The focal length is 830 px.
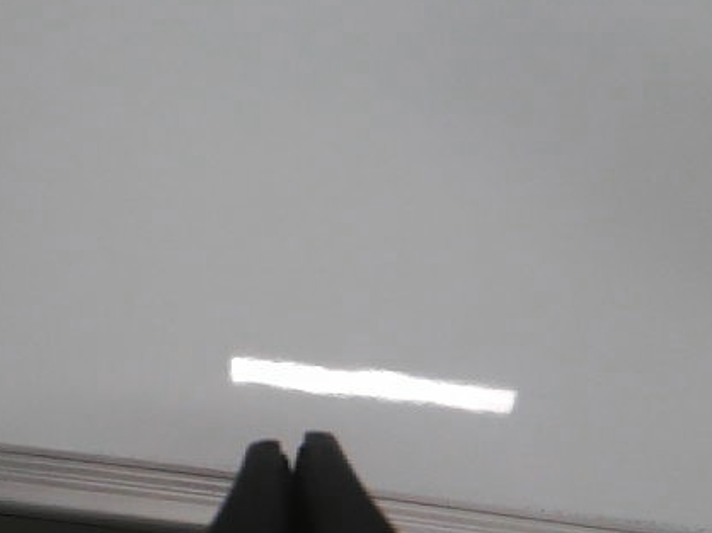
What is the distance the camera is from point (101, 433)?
0.263 metres

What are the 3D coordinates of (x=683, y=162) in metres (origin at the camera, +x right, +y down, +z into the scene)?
(0.109, -0.035, 0.291)

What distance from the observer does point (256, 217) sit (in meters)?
0.279

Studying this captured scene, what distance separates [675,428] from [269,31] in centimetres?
18.8

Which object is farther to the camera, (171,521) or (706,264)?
(706,264)

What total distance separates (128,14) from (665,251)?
20.0 cm

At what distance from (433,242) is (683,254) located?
8.2 cm

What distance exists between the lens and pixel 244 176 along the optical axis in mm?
281

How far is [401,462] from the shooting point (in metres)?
0.268

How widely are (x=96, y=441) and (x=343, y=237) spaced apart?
4.10 inches

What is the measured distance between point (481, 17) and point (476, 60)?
0.016 metres

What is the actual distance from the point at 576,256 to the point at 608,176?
3.0cm

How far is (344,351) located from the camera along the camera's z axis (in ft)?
0.895

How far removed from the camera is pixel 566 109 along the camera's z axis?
29.2 centimetres

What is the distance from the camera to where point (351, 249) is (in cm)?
27.9

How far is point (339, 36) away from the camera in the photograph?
0.292 m

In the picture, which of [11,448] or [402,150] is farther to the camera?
[402,150]

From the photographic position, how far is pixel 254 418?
0.267 meters

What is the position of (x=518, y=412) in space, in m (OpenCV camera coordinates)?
(0.052, 0.047, 0.274)

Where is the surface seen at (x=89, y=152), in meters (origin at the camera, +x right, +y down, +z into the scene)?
(-0.091, -0.039, 0.280)

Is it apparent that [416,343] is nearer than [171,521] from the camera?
No
